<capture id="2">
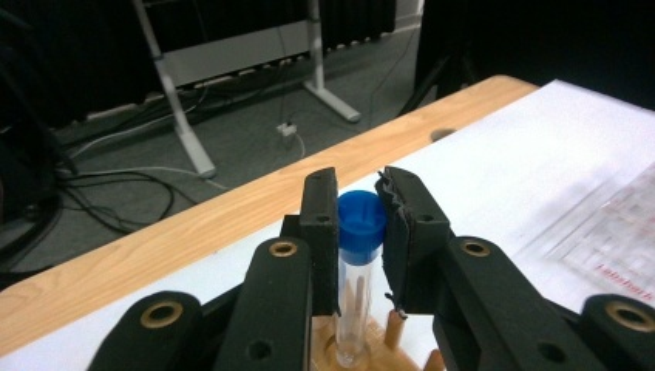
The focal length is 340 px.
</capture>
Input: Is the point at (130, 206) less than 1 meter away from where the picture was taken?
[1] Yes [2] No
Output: [2]
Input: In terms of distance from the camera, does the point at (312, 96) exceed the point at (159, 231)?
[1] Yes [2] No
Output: [1]
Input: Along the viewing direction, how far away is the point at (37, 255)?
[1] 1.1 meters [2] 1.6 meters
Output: [1]
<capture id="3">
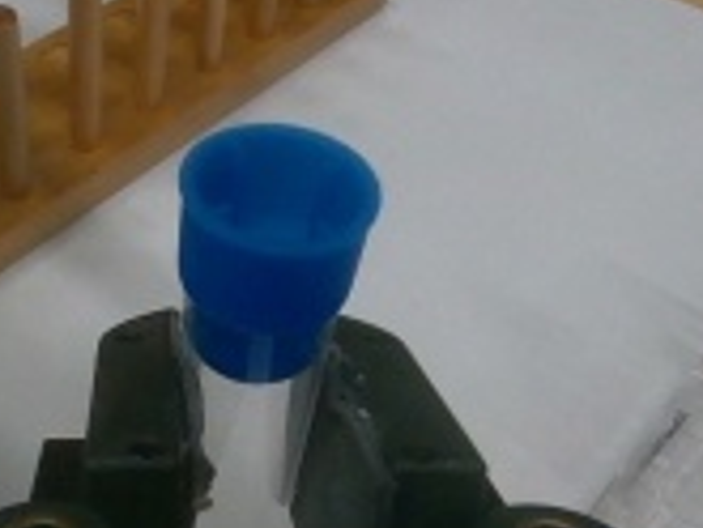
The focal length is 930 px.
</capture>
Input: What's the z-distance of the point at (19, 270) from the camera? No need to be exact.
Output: 0.3 meters
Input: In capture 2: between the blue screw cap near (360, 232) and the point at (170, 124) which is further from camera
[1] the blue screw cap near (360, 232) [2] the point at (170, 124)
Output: [2]
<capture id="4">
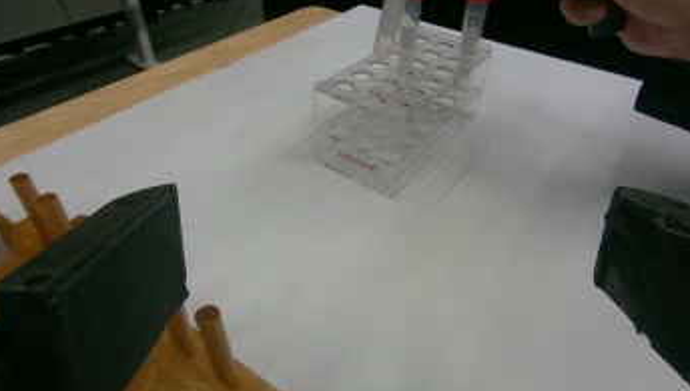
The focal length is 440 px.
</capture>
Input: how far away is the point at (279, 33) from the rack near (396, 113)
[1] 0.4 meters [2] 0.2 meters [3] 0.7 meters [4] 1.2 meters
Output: [1]
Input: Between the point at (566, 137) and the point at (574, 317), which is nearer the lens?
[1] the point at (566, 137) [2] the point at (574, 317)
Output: [2]
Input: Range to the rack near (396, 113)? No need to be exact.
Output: 0.3 meters
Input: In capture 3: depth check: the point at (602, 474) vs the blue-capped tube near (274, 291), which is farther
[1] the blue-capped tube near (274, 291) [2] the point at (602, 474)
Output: [2]
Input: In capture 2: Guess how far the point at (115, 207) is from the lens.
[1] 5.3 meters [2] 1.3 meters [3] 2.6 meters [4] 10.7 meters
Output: [2]
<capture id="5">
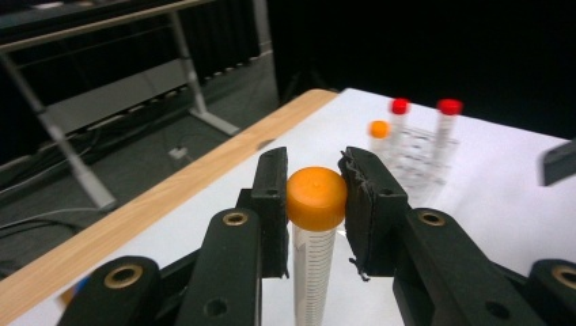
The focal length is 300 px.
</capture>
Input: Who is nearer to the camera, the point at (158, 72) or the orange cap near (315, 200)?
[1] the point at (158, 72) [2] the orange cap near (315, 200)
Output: [2]
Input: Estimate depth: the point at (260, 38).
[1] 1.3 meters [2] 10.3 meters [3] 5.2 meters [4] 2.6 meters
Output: [4]
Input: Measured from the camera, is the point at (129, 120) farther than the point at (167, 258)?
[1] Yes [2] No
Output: [1]
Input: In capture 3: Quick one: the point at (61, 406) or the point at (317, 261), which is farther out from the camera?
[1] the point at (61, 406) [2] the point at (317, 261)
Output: [1]
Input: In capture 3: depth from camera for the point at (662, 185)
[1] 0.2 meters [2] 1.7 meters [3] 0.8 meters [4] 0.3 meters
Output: [4]
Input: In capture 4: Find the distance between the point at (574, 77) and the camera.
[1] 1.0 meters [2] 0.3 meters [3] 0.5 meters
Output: [3]
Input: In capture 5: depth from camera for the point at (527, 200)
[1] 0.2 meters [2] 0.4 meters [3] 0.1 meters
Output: [2]
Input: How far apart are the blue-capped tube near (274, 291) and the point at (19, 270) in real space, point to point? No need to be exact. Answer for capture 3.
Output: 0.2 meters
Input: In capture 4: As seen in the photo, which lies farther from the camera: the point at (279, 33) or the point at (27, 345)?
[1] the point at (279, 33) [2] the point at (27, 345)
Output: [1]
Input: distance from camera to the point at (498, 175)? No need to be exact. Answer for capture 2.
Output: 0.4 meters
